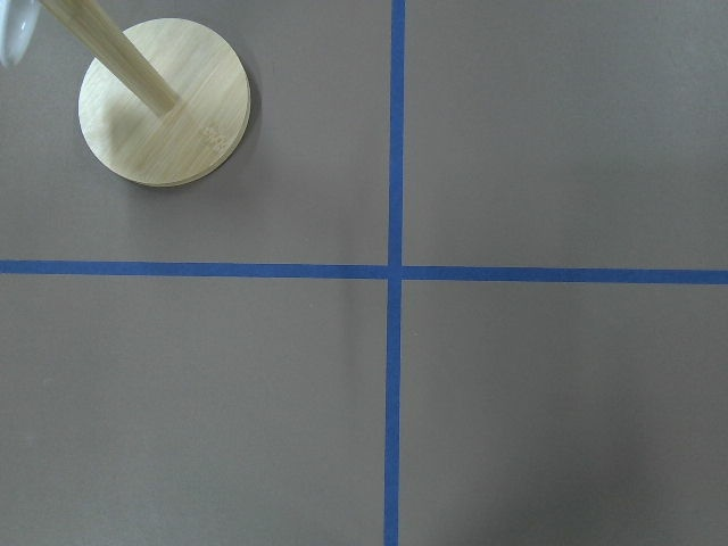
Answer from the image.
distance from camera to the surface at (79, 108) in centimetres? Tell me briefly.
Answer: Estimated at 38.5 centimetres.
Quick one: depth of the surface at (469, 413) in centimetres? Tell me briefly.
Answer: I'd say 36.6 centimetres.
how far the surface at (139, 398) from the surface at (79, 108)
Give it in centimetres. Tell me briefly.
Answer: Somewhere around 21.5 centimetres.
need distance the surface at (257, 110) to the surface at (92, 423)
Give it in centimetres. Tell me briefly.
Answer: They're about 25.4 centimetres apart.
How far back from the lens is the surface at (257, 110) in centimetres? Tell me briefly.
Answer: Maybe 39.1 centimetres.
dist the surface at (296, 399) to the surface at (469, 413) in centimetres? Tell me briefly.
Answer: Roughly 12.0 centimetres in a straight line.
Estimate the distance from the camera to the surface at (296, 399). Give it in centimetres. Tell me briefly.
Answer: I'd estimate 37.1 centimetres.
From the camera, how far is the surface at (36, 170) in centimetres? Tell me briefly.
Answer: Roughly 39.3 centimetres.
